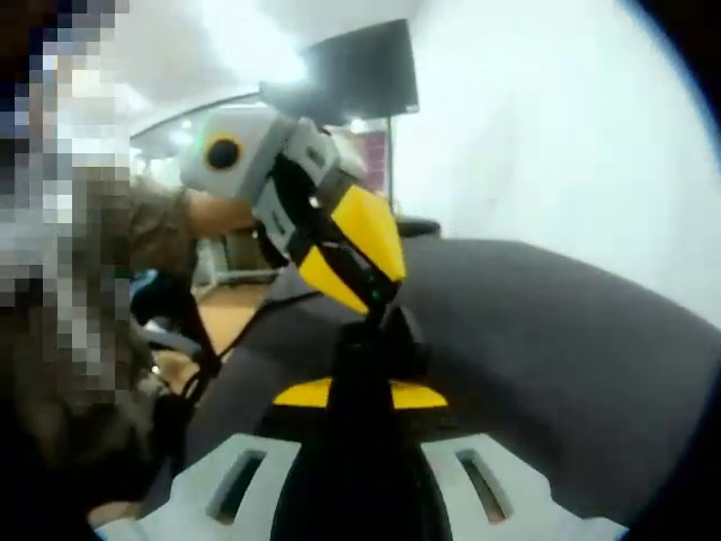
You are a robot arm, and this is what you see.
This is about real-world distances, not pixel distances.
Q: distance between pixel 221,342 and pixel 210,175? ~165.3 cm
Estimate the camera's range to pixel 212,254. ~240.0 cm
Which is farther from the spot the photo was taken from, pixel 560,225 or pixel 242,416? Pixel 560,225
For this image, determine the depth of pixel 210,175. ~13.2 cm
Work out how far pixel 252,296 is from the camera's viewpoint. ~224.6 cm
